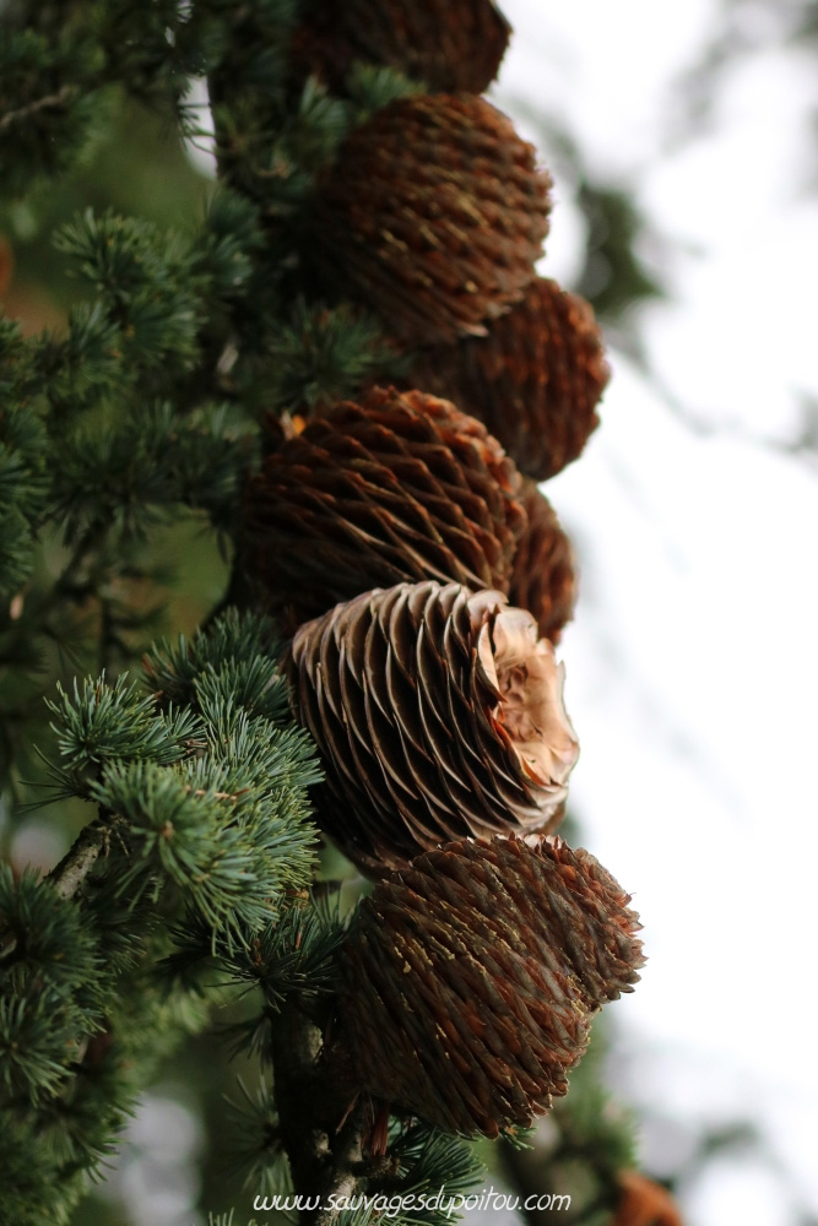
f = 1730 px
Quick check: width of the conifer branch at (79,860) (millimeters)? 7 millimeters
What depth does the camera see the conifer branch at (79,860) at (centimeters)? 41 centimeters
